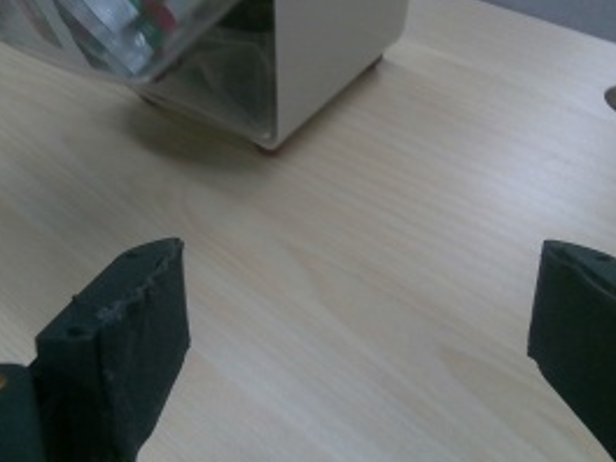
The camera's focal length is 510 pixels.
What is the distance between the camera and the box @ (332, 24)?
A. 5 centimetres
B. 9 centimetres
C. 26 centimetres
D. 15 centimetres
Answer: C. 26 centimetres
What's the distance to the surface at (57, 290) from the camera position?
A. 33 centimetres
B. 23 centimetres
Answer: B. 23 centimetres
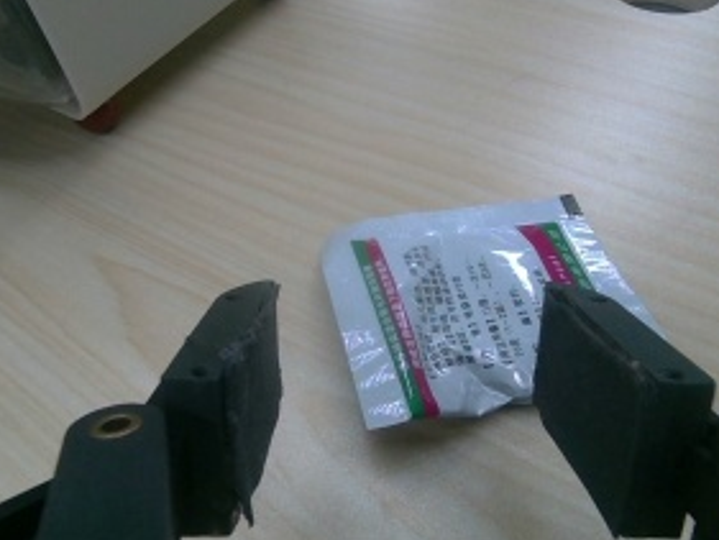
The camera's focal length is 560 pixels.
What is the distance between the camera and the surface at (111, 142)?
A. 32 centimetres
B. 22 centimetres
Answer: B. 22 centimetres
What's the distance to the bench @ (75, 270) from the camera position?
A. 18 centimetres
B. 11 centimetres
Answer: A. 18 centimetres
